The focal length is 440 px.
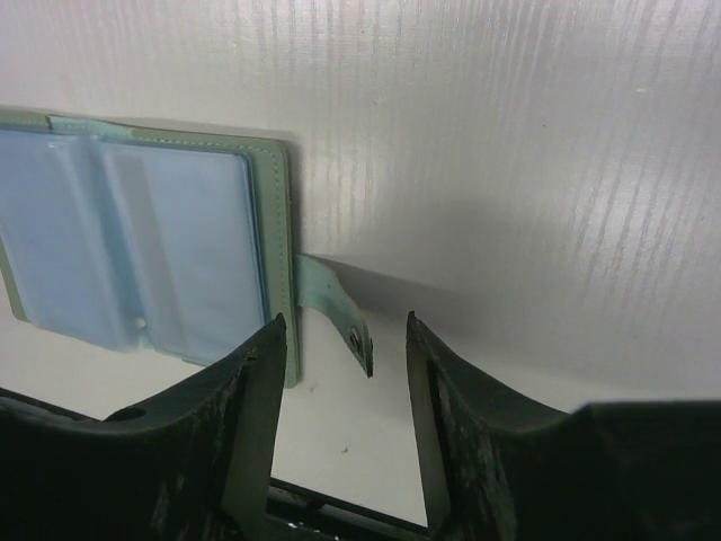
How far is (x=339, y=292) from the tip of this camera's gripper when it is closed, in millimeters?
13

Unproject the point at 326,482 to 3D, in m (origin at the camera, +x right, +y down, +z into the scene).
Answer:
(-0.018, 0.103, 0.216)

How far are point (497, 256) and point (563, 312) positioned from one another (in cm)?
2.9

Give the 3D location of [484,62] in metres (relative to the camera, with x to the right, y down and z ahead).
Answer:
(0.033, -0.057, 0.119)

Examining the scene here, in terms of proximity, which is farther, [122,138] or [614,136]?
[122,138]

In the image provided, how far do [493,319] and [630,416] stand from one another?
4.72 inches

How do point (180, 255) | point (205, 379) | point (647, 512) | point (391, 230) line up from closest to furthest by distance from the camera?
point (647, 512), point (205, 379), point (391, 230), point (180, 255)

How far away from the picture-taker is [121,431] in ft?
0.172

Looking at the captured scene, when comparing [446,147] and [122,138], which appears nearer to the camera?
[446,147]

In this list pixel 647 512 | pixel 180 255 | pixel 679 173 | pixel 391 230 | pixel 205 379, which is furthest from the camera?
pixel 180 255

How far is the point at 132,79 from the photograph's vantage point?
155 millimetres

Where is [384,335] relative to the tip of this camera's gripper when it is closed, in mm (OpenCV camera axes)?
(14, 4, 18)

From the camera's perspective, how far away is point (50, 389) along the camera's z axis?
25.5 cm

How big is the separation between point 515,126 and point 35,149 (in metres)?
0.178

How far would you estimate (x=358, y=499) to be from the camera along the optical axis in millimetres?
214

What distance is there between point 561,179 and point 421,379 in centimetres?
6.9

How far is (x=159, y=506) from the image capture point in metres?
0.060

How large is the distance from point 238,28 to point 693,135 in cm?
13.2

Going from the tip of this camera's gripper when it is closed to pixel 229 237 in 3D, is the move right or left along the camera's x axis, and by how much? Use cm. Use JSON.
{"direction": "left", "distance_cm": 4.3}

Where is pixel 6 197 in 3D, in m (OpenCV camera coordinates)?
(-0.158, -0.033, 0.193)

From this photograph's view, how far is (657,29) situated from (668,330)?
85 mm

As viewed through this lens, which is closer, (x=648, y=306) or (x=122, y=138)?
(x=648, y=306)

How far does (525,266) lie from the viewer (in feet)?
0.459

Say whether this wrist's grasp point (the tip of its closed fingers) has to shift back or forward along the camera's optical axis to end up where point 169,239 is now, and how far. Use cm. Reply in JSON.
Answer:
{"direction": "forward", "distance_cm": 2.3}

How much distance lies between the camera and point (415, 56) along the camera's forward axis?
0.407 ft

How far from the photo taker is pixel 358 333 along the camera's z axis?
0.136m

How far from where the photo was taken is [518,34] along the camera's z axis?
11.4 cm
